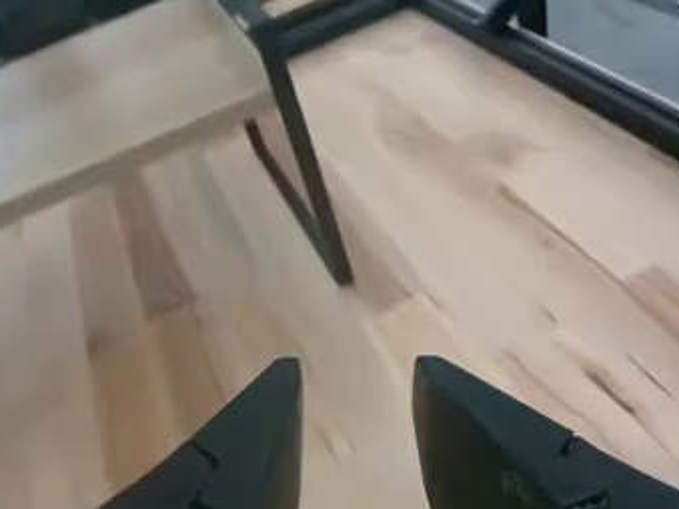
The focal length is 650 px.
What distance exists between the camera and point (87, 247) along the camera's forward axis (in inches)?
20.38

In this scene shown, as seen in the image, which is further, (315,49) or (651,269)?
(315,49)

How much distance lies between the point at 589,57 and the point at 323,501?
83.90 inches

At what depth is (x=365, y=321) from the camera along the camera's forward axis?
0.393 meters

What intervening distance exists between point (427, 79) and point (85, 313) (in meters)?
0.352

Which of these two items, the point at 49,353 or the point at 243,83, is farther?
the point at 49,353

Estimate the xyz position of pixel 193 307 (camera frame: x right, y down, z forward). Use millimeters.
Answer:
(-100, 36, 436)

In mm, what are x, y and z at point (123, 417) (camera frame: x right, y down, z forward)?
(-130, 98, 379)

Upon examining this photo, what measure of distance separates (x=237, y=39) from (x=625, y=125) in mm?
274

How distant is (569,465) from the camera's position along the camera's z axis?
69 mm

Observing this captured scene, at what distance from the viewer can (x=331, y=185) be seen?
1.643ft

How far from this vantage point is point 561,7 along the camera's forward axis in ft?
7.926

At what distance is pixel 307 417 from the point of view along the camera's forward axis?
13.80 inches

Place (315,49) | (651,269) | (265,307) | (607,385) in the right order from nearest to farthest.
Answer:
(607,385) → (651,269) → (265,307) → (315,49)

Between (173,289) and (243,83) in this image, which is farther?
(173,289)

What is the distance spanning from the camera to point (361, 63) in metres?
0.636

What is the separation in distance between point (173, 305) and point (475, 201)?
219 mm

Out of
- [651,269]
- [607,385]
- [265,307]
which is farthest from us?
[265,307]

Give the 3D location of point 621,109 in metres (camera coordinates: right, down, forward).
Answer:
(0.196, -0.101, 0.467)

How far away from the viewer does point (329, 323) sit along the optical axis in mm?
398

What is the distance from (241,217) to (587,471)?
1.463 ft

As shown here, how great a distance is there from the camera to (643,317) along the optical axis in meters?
0.351

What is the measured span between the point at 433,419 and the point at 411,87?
0.518m
